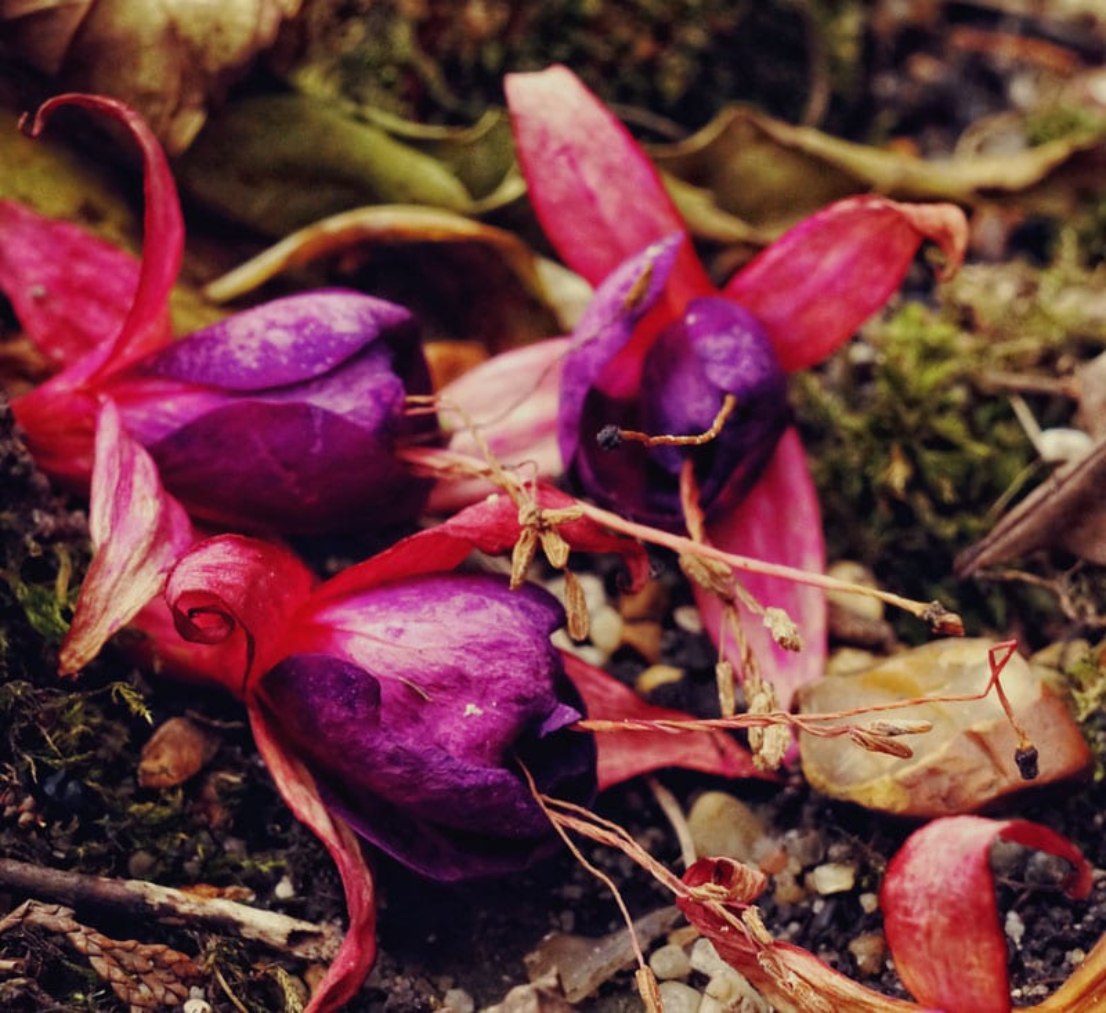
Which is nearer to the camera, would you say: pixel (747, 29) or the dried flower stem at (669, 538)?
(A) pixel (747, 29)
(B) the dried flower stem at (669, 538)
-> (B)
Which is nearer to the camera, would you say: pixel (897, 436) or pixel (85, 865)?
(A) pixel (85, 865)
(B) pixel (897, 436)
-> (A)
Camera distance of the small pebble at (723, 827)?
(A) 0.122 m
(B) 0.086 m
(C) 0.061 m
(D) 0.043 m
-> (A)
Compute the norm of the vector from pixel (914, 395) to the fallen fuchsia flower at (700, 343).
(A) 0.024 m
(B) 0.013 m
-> (A)
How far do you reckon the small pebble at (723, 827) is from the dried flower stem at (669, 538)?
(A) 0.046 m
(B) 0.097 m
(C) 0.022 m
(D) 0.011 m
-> (C)
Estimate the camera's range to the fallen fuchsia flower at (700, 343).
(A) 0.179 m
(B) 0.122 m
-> (B)
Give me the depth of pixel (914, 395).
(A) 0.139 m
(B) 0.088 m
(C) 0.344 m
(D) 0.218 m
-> (A)
